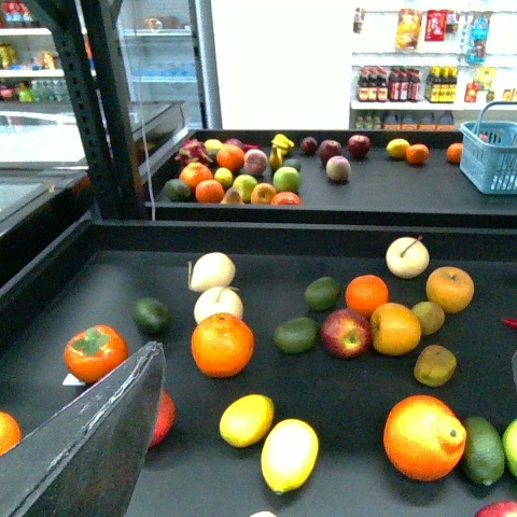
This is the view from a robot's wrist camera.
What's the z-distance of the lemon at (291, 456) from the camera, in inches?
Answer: It's about 20.1 inches away.
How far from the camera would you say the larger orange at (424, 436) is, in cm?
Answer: Roughly 50.2 centimetres from the viewpoint.
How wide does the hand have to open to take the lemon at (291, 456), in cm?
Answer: It measures about 6.9 centimetres.
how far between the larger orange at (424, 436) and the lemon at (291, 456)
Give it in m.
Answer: roughly 0.160 metres
